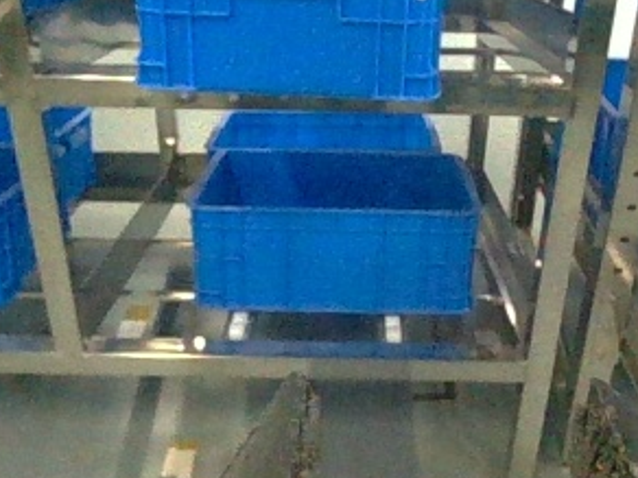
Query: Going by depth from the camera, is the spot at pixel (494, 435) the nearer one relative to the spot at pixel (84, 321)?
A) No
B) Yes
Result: A
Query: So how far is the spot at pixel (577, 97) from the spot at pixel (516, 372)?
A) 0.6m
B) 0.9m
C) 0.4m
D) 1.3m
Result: C
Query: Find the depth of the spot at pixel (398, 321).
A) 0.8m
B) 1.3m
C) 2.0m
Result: B
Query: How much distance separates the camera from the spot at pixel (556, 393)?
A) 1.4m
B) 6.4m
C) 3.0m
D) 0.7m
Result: A
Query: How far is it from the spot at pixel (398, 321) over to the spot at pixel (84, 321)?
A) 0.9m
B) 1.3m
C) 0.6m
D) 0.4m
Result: D
